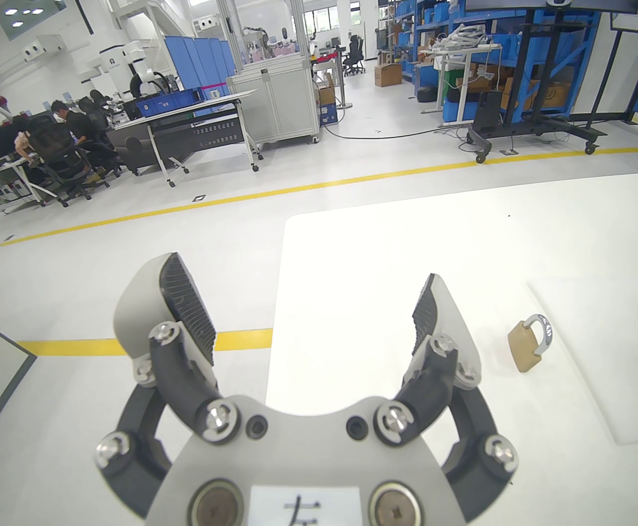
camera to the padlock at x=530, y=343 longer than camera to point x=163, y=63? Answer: no
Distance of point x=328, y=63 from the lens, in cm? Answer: 327.9
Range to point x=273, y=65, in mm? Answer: 2331
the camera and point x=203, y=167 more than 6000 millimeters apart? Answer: no
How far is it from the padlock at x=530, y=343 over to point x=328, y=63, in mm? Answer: 4229
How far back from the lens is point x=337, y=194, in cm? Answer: 190.8
